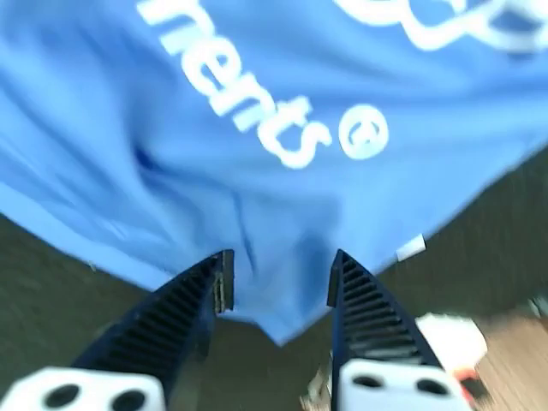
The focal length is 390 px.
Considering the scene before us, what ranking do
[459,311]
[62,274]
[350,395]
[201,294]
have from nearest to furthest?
[350,395] < [201,294] < [62,274] < [459,311]

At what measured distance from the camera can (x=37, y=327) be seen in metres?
0.17

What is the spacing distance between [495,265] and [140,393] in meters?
0.18

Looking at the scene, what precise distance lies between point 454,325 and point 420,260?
6.8 cm

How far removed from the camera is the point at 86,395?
69 millimetres

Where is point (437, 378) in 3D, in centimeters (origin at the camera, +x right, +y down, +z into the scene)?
(3.4, 3.5, 7.6)

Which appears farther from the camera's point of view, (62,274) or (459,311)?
(459,311)

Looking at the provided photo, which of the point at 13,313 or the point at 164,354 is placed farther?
the point at 13,313

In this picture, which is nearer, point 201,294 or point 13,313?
point 201,294

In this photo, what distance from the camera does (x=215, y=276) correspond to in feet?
0.38

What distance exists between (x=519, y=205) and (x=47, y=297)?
19.8 cm

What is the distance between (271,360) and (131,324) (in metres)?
0.14

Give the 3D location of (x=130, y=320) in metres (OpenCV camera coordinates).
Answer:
(-0.032, 0.029, 0.093)

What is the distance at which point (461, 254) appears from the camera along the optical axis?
0.18 m

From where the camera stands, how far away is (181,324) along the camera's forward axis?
0.09 meters

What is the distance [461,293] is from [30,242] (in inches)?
7.69

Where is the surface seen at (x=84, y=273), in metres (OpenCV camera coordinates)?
(-0.071, 0.029, 0.155)

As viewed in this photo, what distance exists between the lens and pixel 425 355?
0.08 m

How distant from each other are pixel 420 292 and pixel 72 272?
6.24 inches

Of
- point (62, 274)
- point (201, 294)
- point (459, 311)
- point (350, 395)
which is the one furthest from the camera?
point (459, 311)

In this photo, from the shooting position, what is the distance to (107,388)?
0.231 ft

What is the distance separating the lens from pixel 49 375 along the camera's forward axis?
0.07 metres

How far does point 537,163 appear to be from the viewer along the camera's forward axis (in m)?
0.15
